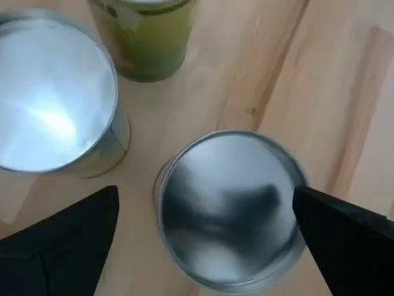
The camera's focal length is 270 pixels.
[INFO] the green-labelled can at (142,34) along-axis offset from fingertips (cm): 5.6
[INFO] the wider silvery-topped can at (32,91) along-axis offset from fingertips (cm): 1.1
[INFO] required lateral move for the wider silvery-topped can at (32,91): left
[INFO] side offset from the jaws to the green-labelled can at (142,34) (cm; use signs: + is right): -3.4
